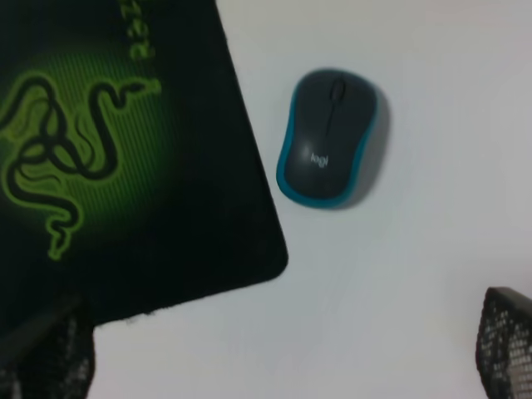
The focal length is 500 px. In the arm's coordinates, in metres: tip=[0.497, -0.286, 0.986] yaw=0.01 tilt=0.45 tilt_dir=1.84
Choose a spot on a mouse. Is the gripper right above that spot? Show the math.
Mouse: pixel (335, 103)
Where the gripper would land: (312, 261)
Offset right in the image: about 0.017 m
Offset up in the image: about 0.104 m
Image right, in the arm's axes = (cos(yaw), sin(yaw)) = (cos(0.01), sin(0.01)) = (1.000, 0.010)
Image up, in the arm's axes = (-sin(yaw), cos(yaw)) = (-0.010, 1.000)
Move = offset right * image right + offset up * image up = 0.017 * (1.000, 0.010) + 0.104 * (-0.010, 1.000) = (0.016, 0.104) m
New position = tip + move = (0.497, -0.286) + (0.016, 0.104) = (0.513, -0.182) m
Distance to move = sqrt(0.016^2 + 0.104^2) = 0.105 m
Lined up (within 0.02 m)? 0.105 >= 0.02, so no
